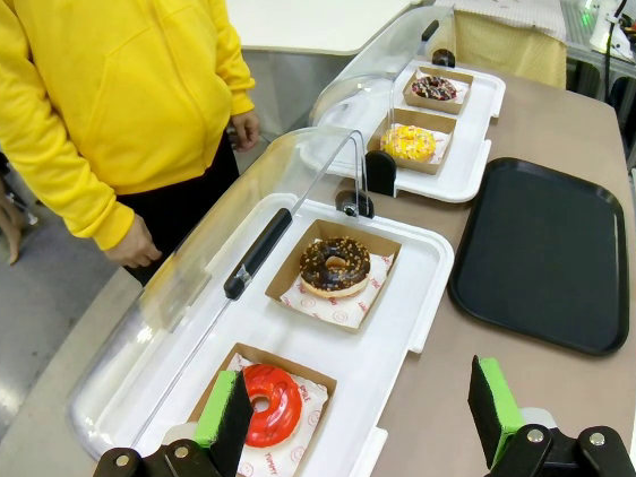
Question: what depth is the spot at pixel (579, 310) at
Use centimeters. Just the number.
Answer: 46.2

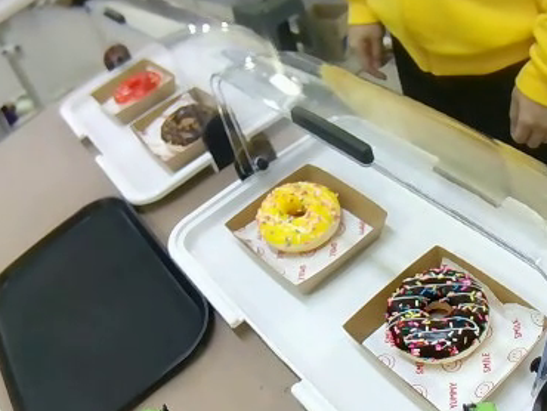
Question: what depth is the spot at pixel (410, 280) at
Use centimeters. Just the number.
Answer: 49.3

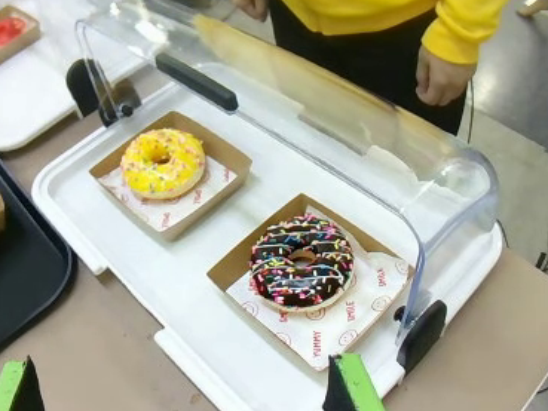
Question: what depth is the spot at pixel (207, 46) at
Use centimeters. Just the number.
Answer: 47.4

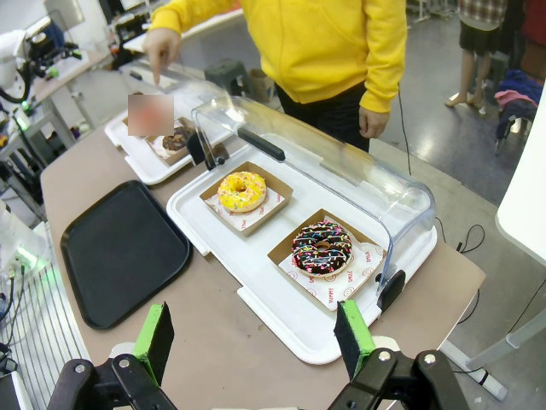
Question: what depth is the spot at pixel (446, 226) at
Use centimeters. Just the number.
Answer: 136.8

